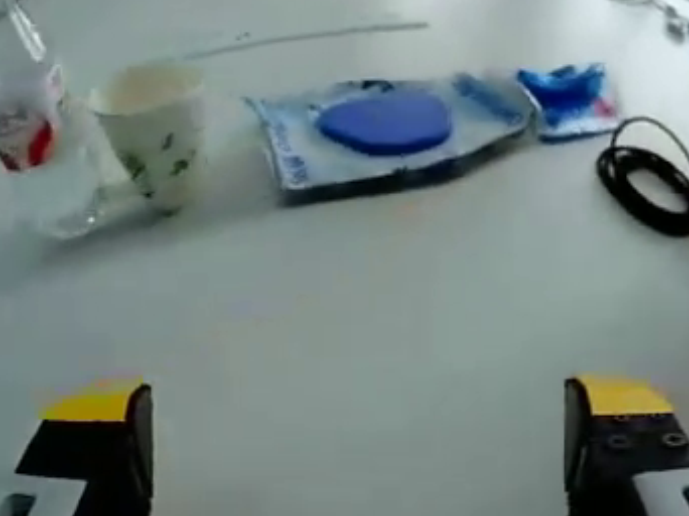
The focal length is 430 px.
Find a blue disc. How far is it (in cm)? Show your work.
Pixel: (399, 121)
Endpoints: (317, 121), (450, 121)
Span in pixels = 450 - 317 = 133 px
Real span ~ 10.5 cm
Distance = focal length * real span / span in pixels = 430 * 10.5 / 133 = 33.9 cm
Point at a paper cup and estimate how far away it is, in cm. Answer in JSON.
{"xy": [150, 111], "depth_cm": 20.8}
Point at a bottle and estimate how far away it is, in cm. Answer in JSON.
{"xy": [33, 121], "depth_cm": 18.0}
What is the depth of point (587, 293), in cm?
23.3
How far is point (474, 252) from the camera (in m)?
0.254
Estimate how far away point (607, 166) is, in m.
0.317
